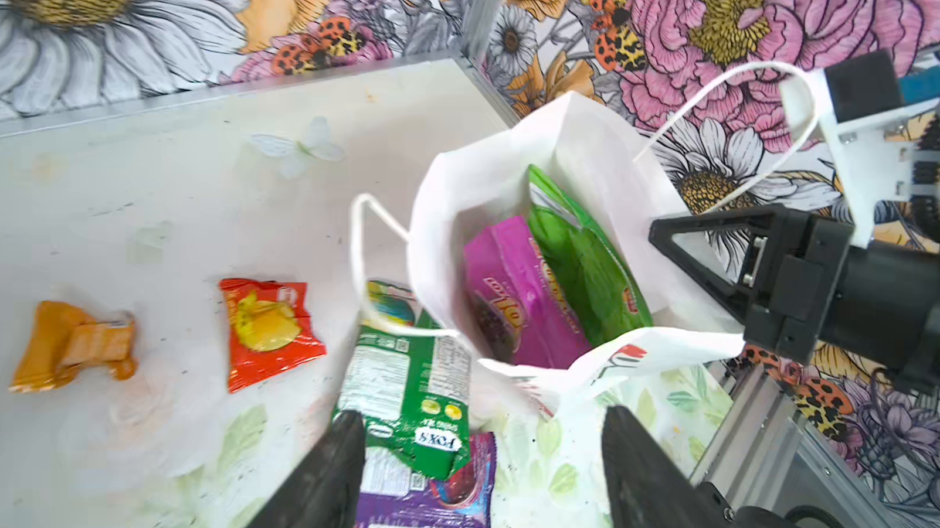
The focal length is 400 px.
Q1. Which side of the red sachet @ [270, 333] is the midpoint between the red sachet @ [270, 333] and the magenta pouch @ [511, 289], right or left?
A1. right

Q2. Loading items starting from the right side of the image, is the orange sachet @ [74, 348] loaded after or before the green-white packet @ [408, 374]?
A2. after

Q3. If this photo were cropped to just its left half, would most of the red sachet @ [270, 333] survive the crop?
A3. yes

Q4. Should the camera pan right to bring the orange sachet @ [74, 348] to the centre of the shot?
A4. no

